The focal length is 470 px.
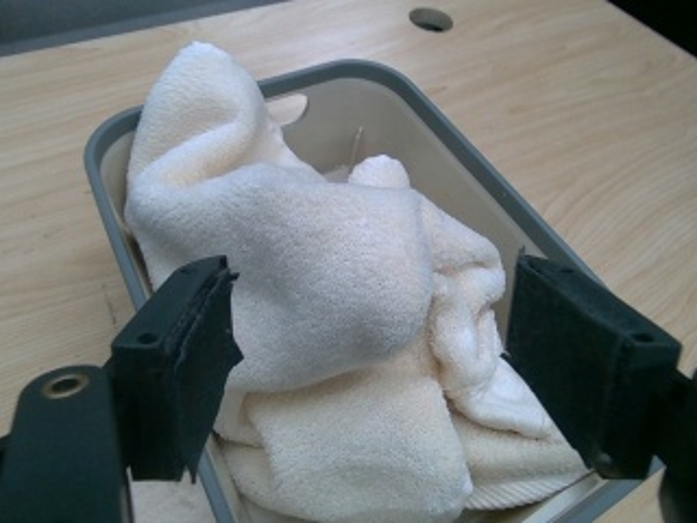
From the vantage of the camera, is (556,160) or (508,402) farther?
(556,160)

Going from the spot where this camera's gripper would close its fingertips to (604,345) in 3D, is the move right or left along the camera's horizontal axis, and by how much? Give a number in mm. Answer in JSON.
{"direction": "right", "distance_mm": 36}

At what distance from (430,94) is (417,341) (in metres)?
0.300

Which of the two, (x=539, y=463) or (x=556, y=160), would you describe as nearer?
(x=539, y=463)

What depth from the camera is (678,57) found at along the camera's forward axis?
0.547 metres

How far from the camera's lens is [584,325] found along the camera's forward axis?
3.14 inches

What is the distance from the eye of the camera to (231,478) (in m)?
0.220

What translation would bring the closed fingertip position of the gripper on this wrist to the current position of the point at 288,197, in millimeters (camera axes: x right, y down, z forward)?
(-26, -31, 61)

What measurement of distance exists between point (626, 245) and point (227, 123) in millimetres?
311

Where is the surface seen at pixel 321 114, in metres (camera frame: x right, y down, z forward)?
(-0.019, -0.097, 0.313)

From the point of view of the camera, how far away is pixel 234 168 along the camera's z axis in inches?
9.49

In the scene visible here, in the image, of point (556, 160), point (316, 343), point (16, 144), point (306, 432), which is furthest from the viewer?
point (556, 160)

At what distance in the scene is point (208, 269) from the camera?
0.092 metres

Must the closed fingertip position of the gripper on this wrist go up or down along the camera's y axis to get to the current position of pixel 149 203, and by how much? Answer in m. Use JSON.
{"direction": "up", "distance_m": 0.032}

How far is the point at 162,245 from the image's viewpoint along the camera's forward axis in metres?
0.202

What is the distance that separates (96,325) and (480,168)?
0.779 ft

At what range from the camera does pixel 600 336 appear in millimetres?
76

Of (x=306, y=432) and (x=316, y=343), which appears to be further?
(x=306, y=432)

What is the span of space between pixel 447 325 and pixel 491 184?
9.0 centimetres

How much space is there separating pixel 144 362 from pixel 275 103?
250 millimetres

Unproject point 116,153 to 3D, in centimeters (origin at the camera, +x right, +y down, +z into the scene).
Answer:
(-12.4, -5.7, 24.4)

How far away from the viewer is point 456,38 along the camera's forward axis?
50.5 cm

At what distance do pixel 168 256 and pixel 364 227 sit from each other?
0.090 meters

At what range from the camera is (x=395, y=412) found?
20.0 cm

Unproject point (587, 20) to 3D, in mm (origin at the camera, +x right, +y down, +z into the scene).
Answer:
(278, -282, 566)

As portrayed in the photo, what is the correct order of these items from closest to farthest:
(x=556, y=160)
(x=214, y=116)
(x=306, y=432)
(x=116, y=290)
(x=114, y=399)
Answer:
(x=114, y=399) → (x=306, y=432) → (x=214, y=116) → (x=116, y=290) → (x=556, y=160)

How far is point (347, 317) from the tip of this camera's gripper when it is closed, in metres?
0.058
